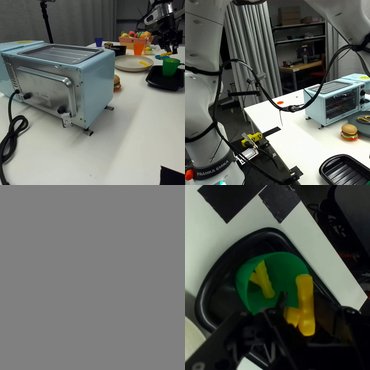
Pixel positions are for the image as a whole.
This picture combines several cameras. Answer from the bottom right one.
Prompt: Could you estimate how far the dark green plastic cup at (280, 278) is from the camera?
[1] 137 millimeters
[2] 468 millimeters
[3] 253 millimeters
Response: [3]

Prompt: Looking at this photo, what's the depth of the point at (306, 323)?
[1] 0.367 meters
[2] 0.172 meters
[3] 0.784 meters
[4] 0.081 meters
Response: [2]

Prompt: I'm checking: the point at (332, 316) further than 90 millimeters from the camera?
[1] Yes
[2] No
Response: [1]

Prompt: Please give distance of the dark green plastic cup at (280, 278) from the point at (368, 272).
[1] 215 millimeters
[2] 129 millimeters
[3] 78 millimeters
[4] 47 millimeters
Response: [1]

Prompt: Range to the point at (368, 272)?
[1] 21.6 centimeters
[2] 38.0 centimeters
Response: [2]

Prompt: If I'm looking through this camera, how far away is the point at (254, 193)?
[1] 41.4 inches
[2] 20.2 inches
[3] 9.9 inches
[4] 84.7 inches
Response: [3]

